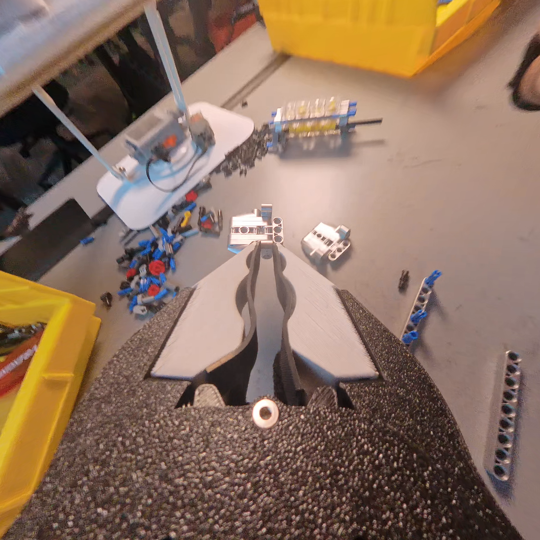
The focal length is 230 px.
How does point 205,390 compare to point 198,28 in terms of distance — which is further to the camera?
point 198,28

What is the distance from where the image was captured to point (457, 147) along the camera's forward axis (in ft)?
0.742

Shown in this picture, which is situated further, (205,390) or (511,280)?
(511,280)

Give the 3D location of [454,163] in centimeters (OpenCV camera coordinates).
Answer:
(17.9, -10.3, 21.9)

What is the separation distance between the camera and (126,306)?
242mm

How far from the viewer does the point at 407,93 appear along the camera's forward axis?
27.7cm

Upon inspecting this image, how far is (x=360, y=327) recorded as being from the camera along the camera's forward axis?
79 millimetres

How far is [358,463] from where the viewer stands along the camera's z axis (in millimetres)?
45

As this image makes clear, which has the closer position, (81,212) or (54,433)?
(54,433)

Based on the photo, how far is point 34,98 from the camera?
51.03 inches

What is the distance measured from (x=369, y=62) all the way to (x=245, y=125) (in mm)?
185

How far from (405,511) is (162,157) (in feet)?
1.255

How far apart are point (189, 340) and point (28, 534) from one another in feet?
0.146

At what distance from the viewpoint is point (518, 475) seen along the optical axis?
4.91 inches

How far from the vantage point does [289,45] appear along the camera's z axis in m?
0.377

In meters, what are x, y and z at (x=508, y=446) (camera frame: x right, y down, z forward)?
(0.132, 0.098, 0.125)

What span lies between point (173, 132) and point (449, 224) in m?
0.348

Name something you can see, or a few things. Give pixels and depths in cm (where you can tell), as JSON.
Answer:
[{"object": "grey brick sub-assembly", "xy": [254, 229], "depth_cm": 16.2}, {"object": "yellow bin", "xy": [344, 38], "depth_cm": 30.3}, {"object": "grey motor block", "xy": [163, 137], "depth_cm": 31.0}, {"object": "grey tabletop", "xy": [423, 189], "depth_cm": 21.5}, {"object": "long clear-and-blue brick assembly", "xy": [312, 122]}]
